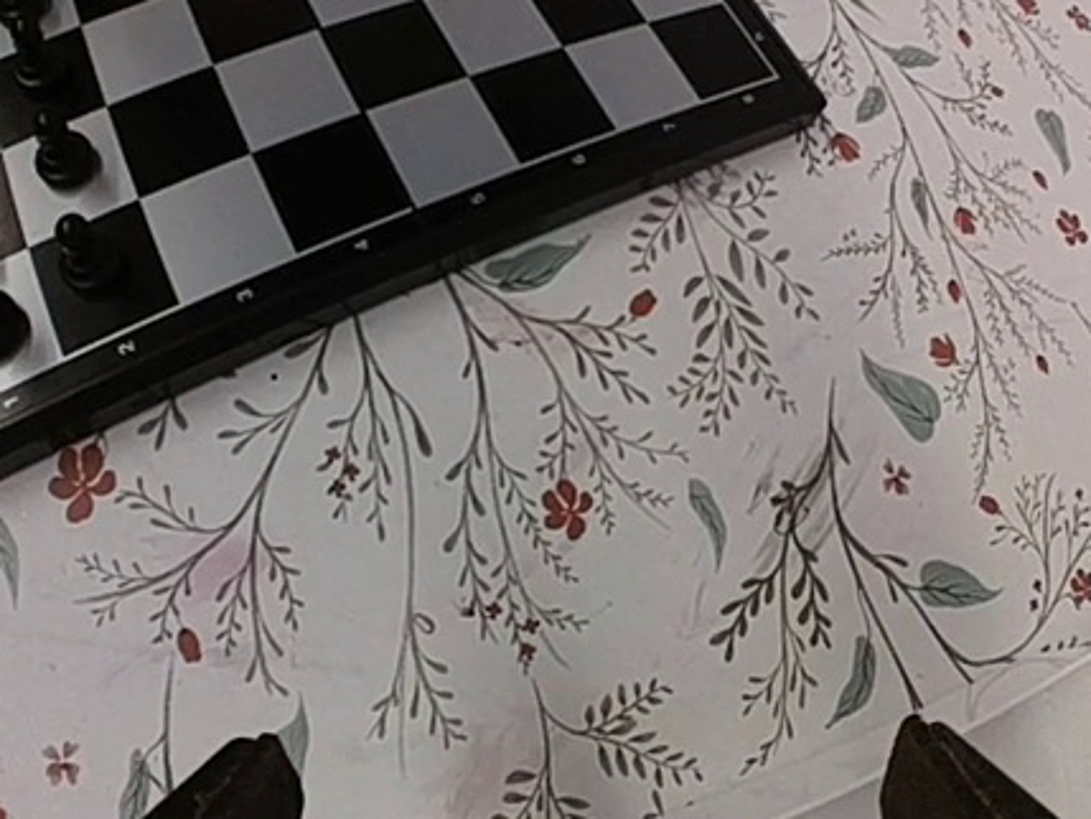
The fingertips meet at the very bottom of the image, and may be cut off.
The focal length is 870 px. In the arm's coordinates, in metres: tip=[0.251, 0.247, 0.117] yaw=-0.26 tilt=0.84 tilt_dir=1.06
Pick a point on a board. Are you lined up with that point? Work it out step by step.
Board: pixel (382, 21)
Spot straight below the gripper: (465, 720)
Offset right in the image ≈ -0.032 m
Offset up in the image ≈ 0.185 m
Image right, in the arm's axes = (cos(yaw), sin(yaw)) = (cos(-0.26), sin(-0.26)) = (0.966, -0.257)
Image up, in the arm's axes = (-sin(yaw), cos(yaw)) = (0.257, 0.966)
Move = offset right × image right + offset up × image up = -0.032 × (0.966, -0.257) + 0.185 × (0.257, 0.966) = (0.017, 0.187) m
Target = tip + move = (0.251, 0.247) + (0.017, 0.187) = (0.268, 0.434) m
Length of the move = √(0.017² + 0.187²) = 0.188 m
Lined up (within 0.02 m)? 0.188 ≥ 0.02, so no
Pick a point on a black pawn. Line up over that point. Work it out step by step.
Black pawn: pixel (90, 258)
Spot straight below the gripper: (465, 720)
Offset right in the image ≈ -0.095 m
Offset up in the image ≈ 0.100 m
Image right, in the arm's axes = (cos(yaw), sin(yaw)) = (cos(-0.26), sin(-0.26)) = (0.966, -0.257)
Image up, in the arm's axes = (-sin(yaw), cos(yaw)) = (0.257, 0.966)
Move = offset right × image right + offset up × image up = -0.095 × (0.966, -0.257) + 0.100 × (0.257, 0.966) = (-0.066, 0.121) m
Target = tip + move = (0.251, 0.247) + (-0.066, 0.121) = (0.185, 0.368) m
Length of the move = √((-0.066)² + 0.121²) = 0.138 m
Lined up already (within 0.02 m)? 0.138 ≥ 0.02, so no
